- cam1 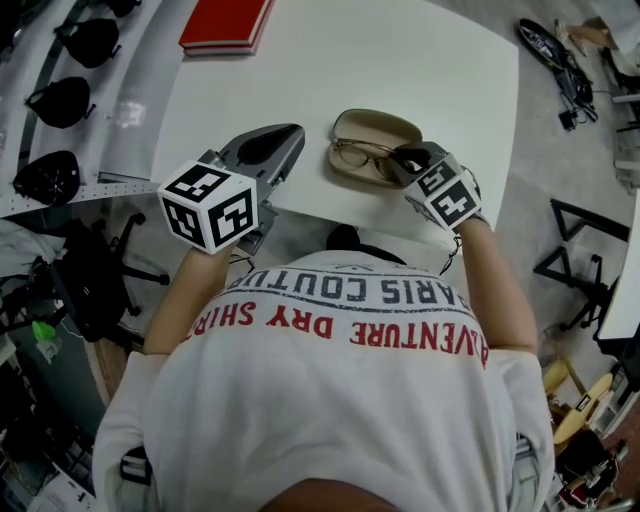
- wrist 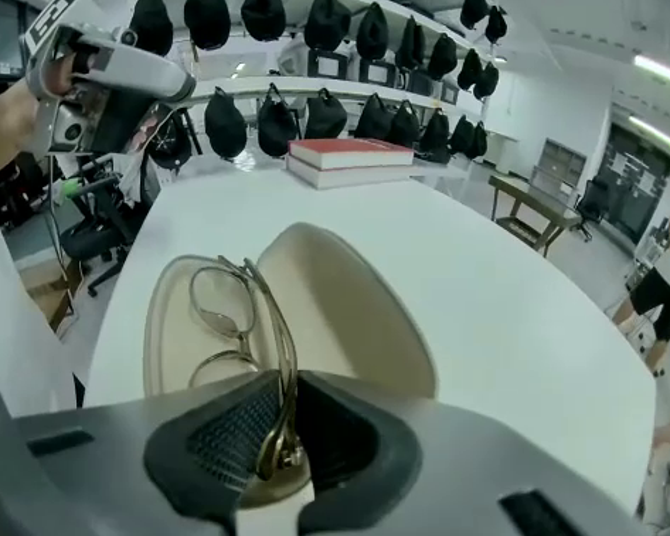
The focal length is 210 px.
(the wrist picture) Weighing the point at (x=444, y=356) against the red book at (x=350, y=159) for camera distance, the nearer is the point at (x=444, y=356).
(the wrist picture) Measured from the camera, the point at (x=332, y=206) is 34.5cm away.
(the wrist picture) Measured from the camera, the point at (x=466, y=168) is 146.0cm away.
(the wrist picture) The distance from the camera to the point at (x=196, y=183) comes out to 39.9cm.
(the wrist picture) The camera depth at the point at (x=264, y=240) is 25.1cm.
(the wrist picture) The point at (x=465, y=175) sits 148.4cm from the camera.
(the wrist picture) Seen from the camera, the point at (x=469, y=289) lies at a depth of 23.3cm.
